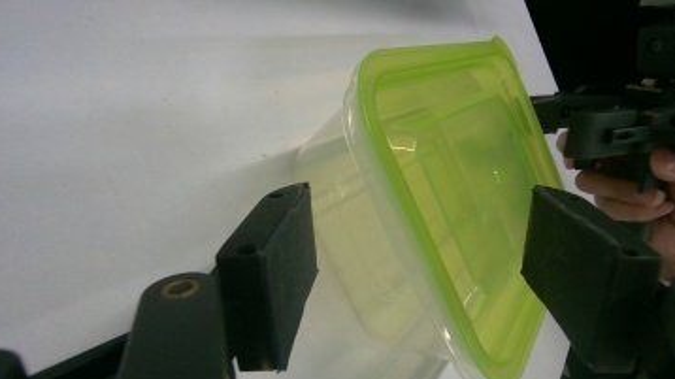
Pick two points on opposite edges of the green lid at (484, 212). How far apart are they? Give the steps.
Physical size ≈ 10.9 cm
Endpoints: (421, 47), (533, 340)
Apparent size = sqrt((533 - 421)^2 + (340 - 47)^2) = 314 px
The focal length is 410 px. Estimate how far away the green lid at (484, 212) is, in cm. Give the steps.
Depth = focal length * physical size / apparent size = 410 * 10.9 / 314 = 14.2 cm
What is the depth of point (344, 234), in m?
0.15
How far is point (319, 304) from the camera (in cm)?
14.0
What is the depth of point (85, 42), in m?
0.10
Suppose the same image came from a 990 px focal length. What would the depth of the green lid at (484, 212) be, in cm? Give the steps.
Depth = focal length * physical size / apparent size = 990 * 10.9 / 314 = 34.4 cm
